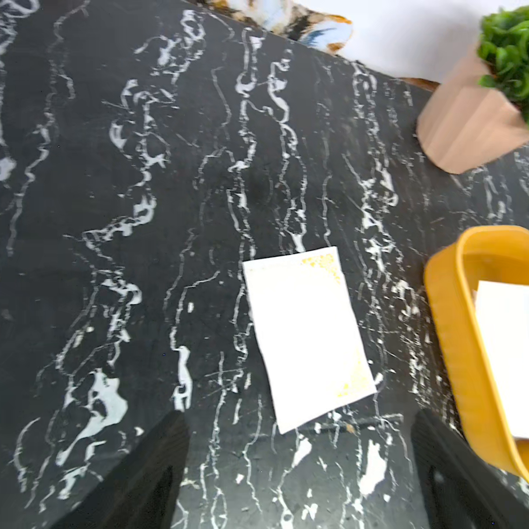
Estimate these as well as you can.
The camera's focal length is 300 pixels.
- remaining stroke from fingertips to the stationery paper @ (301, 311): 17.1cm
